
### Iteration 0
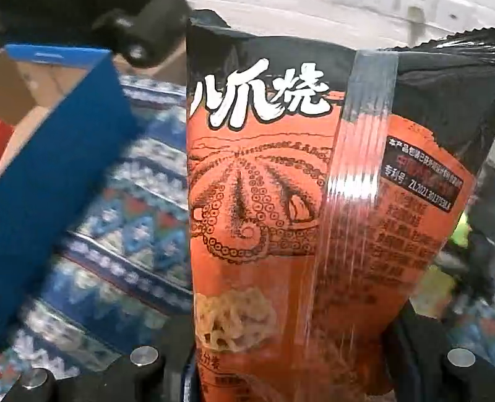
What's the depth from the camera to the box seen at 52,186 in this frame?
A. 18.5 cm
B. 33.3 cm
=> B
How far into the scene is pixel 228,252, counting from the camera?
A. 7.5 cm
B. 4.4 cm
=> A
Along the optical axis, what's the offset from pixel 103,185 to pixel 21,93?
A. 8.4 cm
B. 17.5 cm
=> A
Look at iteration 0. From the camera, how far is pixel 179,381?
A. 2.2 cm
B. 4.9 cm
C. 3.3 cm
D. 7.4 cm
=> D
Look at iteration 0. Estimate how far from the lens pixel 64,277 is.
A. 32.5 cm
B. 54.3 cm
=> A

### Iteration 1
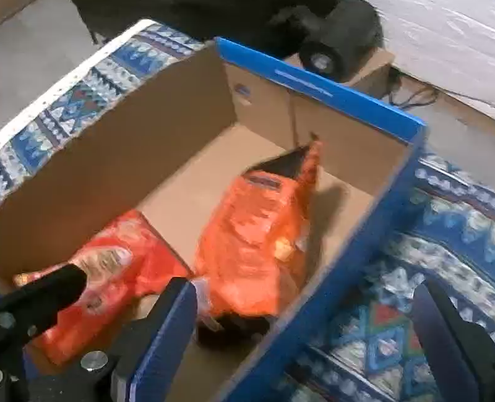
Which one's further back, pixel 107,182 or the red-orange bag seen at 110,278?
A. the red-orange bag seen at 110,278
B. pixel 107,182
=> B
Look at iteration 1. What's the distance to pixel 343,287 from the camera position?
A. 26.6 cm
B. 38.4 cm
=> A
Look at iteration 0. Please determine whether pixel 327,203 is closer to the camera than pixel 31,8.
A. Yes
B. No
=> A

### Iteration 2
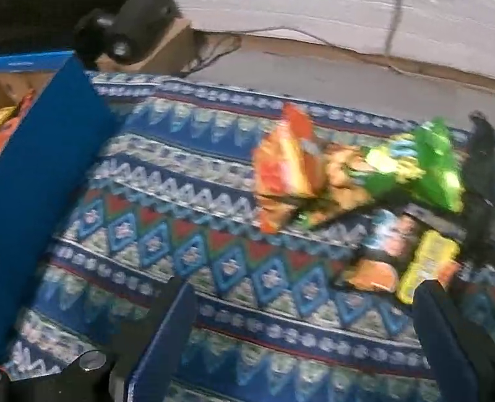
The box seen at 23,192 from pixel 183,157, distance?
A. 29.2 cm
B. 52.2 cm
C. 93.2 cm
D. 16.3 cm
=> D
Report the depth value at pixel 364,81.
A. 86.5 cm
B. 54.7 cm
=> A
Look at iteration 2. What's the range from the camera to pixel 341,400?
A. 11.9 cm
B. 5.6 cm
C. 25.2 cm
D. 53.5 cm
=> C
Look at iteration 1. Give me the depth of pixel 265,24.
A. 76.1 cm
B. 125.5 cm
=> A
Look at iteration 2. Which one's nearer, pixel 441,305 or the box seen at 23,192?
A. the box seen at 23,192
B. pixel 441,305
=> B
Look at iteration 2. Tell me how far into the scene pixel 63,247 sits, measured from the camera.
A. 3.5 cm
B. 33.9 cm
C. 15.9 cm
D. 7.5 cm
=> B
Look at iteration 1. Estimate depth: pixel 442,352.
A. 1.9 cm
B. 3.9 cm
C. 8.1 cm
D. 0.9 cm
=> C
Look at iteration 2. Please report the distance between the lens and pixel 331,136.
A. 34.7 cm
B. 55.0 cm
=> A
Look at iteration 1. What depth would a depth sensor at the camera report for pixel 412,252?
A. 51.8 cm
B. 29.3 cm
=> B
